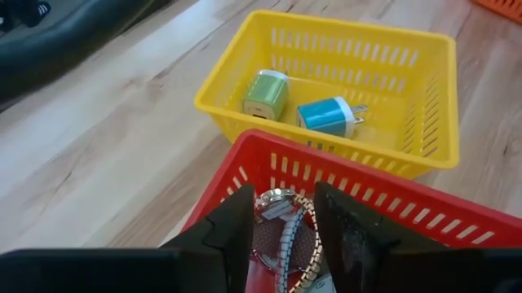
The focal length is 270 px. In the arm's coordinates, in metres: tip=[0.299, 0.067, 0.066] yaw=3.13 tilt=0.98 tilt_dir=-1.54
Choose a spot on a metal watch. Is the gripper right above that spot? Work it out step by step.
Metal watch: pixel (287, 237)
Where the gripper would land: (286, 227)
Error right in the picture ≈ -0.001 m
Error up in the picture ≈ -0.005 m
Picture right, in the arm's axes = (cos(yaw), sin(yaw)) = (cos(3.13), sin(3.13)) = (-1.000, 0.012)
Picture up, in the arm's axes = (-sin(yaw), cos(yaw)) = (-0.012, -1.000)
Move = error right · picture right + error up · picture up = -0.001 · (-1.000, 0.012) + (-0.005) · (-0.012, -1.000) = (0.001, 0.005) m
Goal = tip + move = (0.299, 0.067) + (0.001, 0.005) = (0.300, 0.072) m
Distance to move = √(0.001² + 0.005²) = 0.005 m
Lined up (within 0.02 m)? 0.005 < 0.02, so yes
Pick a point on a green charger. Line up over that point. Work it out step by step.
Green charger: pixel (267, 94)
Where the gripper would land: (286, 227)
Error right in the picture ≈ -0.010 m
Error up in the picture ≈ 0.103 m
Picture right, in the arm's axes = (cos(yaw), sin(yaw)) = (cos(3.13), sin(3.13)) = (-1.000, 0.012)
Picture up, in the arm's axes = (-sin(yaw), cos(yaw)) = (-0.012, -1.000)
Move = error right · picture right + error up · picture up = -0.010 · (-1.000, 0.012) + 0.103 · (-0.012, -1.000) = (0.009, -0.103) m
Goal = tip + move = (0.299, 0.067) + (0.009, -0.103) = (0.308, -0.036) m
Distance to move = √(0.009² + (-0.103)²) = 0.103 m
Lined up before the move (within 0.02 m)? 0.103 ≥ 0.02, so no
